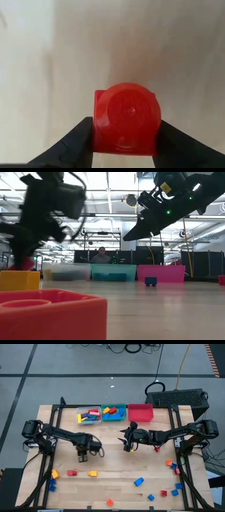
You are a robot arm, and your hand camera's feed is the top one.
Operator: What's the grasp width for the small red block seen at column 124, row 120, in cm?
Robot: 2.9 centimetres
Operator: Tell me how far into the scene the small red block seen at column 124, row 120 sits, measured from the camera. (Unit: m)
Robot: 0.078 metres
